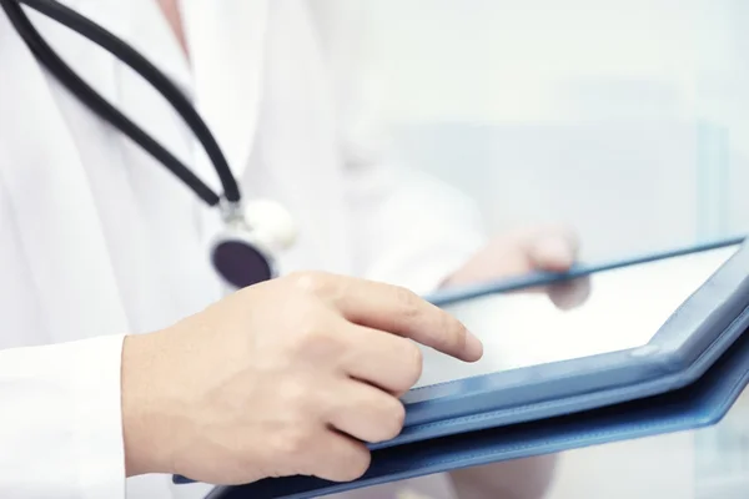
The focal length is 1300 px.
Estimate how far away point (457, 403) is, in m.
0.460
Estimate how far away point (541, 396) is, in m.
0.453
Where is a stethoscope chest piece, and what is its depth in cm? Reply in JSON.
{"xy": [251, 242], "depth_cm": 65.9}
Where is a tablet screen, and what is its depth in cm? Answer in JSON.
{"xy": [582, 326], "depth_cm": 57.0}
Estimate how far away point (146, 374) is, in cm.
51.6
